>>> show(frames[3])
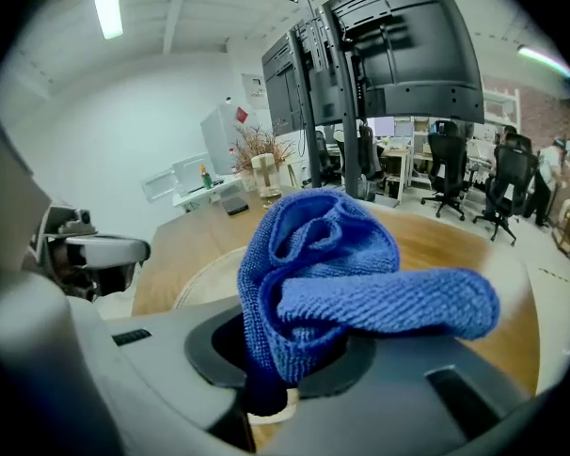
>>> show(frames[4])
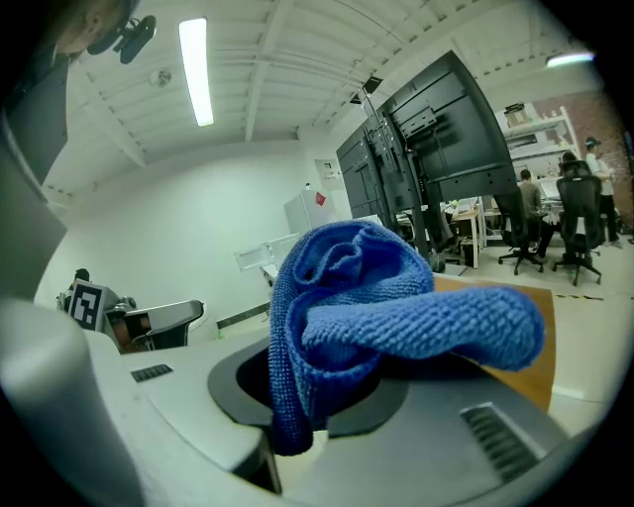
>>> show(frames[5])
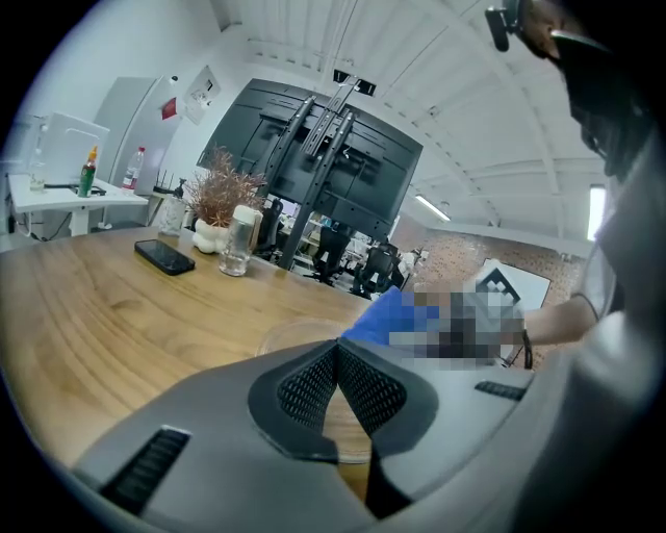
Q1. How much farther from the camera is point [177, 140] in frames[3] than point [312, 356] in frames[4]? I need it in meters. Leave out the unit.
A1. 1.295

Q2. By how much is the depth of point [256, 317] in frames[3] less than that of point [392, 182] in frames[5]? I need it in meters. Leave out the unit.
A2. 0.724

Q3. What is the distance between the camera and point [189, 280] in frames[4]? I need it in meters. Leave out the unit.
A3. 1.767

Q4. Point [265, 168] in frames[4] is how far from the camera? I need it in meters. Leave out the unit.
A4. 2.134

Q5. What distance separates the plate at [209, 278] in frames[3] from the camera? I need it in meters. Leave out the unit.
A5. 0.221

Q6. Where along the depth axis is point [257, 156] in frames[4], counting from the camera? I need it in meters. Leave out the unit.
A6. 2.073

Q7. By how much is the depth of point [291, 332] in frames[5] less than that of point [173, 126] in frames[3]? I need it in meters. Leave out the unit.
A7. 1.011

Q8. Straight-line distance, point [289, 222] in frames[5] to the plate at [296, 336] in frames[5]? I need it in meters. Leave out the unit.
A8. 2.541

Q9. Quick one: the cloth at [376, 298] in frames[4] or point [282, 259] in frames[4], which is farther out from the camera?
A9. point [282, 259] in frames[4]

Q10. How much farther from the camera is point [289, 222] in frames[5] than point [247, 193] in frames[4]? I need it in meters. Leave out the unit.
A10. 0.491

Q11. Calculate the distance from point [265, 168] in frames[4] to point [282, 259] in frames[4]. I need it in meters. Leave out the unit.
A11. 1.654

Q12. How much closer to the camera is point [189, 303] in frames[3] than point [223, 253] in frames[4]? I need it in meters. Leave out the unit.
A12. 1.774

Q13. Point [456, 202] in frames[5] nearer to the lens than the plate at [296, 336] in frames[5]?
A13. no

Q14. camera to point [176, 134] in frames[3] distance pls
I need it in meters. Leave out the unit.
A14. 1.318

